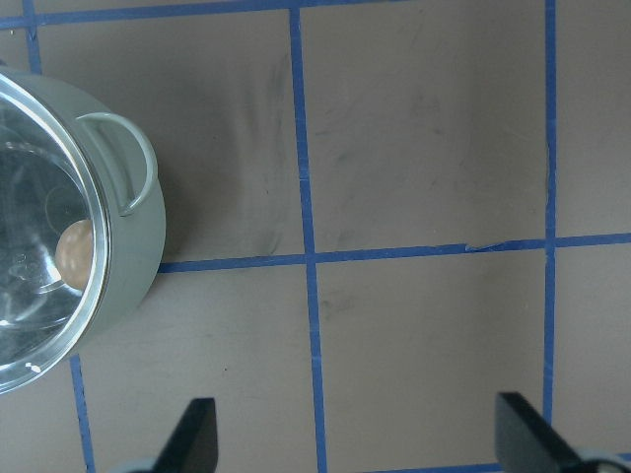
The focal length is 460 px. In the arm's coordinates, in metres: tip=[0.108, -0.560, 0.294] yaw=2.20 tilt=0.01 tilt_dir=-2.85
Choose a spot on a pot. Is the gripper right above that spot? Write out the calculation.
Pot: pixel (53, 268)
Going straight down, the gripper lands at: (330, 271)
Offset right in the image ≈ -0.243 m
Offset up in the image ≈ 0.014 m
Image right, in the arm's axes = (cos(yaw), sin(yaw)) = (cos(2.20), sin(2.20)) = (-0.589, 0.808)
Image up, in the arm's axes = (-sin(yaw), cos(yaw)) = (-0.808, -0.589)
Move = offset right · image right + offset up · image up = -0.243 · (-0.589, 0.808) + 0.014 · (-0.808, -0.589) = (0.132, -0.205) m
New position = tip + move = (0.108, -0.560) + (0.132, -0.205) = (0.240, -0.765) m
Distance to move = √(0.132² + (-0.205)²) = 0.244 m
Lined up (within 0.02 m)? 0.244 ≥ 0.02, so no
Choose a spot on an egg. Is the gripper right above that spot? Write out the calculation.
Egg: pixel (75, 246)
Going straight down, the gripper lands at: (330, 271)
Offset right in the image ≈ -0.208 m
Offset up in the image ≈ 0.035 m
Image right, in the arm's axes = (cos(yaw), sin(yaw)) = (cos(2.20), sin(2.20)) = (-0.589, 0.808)
Image up, in the arm's axes = (-sin(yaw), cos(yaw)) = (-0.808, -0.589)
Move = offset right · image right + offset up · image up = -0.208 · (-0.589, 0.808) + 0.035 · (-0.808, -0.589) = (0.094, -0.189) m
New position = tip + move = (0.108, -0.560) + (0.094, -0.189) = (0.202, -0.749) m
Distance to move = √(0.094² + (-0.189)²) = 0.211 m
Lined up (within 0.02 m)? 0.211 ≥ 0.02, so no
